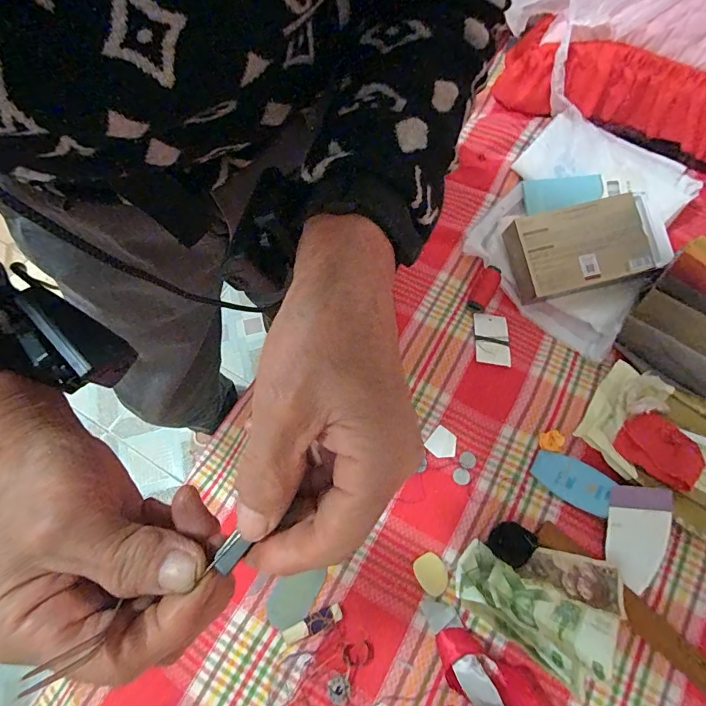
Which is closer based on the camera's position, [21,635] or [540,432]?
[21,635]

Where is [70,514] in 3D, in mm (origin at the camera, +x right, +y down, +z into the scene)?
(-111, 63, 166)

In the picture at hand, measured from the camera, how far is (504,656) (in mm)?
401

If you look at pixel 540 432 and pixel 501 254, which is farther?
pixel 501 254

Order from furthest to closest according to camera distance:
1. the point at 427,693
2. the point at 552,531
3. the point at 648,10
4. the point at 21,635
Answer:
the point at 648,10
the point at 552,531
the point at 427,693
the point at 21,635

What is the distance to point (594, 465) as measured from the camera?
1.549 feet

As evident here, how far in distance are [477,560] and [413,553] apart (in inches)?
2.52

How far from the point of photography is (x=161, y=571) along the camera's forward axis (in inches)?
6.79

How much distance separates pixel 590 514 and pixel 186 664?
0.432 m

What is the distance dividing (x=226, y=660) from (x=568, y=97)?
772mm

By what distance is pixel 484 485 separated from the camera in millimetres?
456

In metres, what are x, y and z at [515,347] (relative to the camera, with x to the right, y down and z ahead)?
(0.199, -0.006, 0.517)

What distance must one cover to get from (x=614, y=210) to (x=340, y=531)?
1.791 feet

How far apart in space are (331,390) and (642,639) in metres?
0.460

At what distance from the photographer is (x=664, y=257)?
52.3cm

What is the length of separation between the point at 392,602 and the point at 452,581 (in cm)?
6.4

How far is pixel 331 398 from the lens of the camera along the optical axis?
15.7 centimetres

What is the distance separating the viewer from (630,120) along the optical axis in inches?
22.91

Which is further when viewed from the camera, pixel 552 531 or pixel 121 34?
pixel 552 531

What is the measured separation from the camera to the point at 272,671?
393mm

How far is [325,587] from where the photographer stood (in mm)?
423

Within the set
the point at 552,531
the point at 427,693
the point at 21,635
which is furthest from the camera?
the point at 552,531

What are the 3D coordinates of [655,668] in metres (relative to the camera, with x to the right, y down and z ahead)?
(0.285, 0.297, 0.399)
